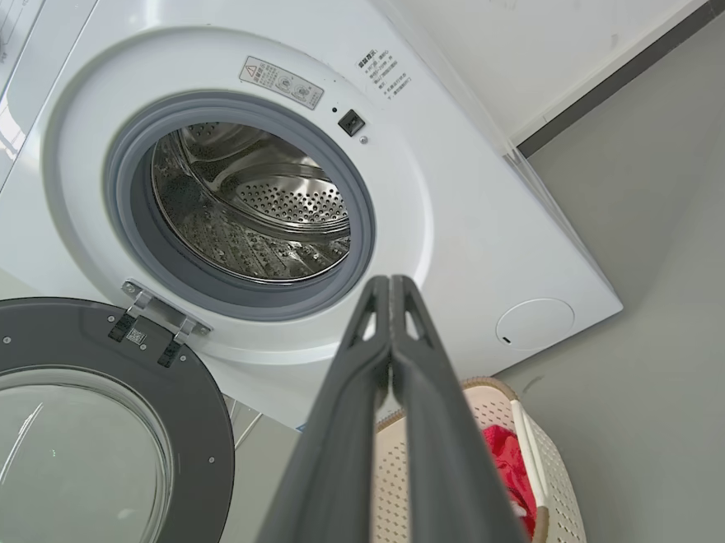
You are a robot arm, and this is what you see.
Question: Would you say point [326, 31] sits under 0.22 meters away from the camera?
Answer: no

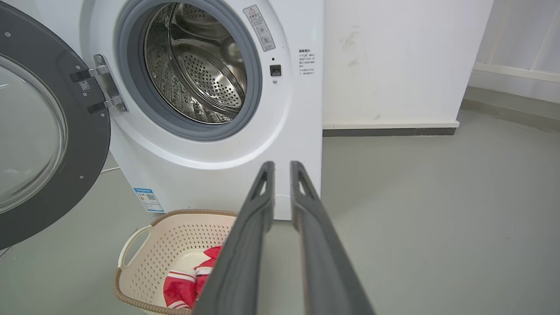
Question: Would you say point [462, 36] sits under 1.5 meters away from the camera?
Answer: yes

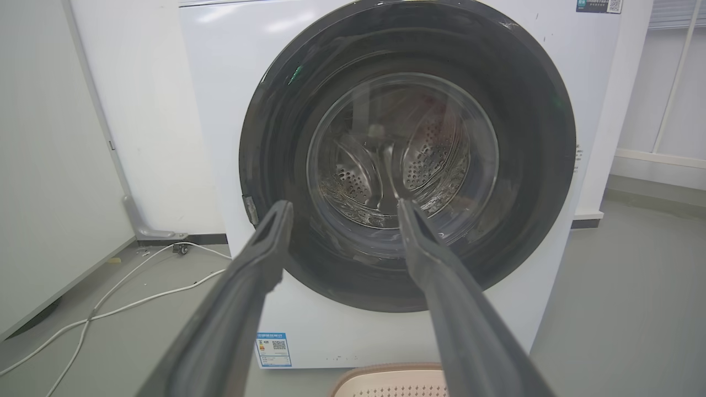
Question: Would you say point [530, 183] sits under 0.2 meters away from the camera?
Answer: no

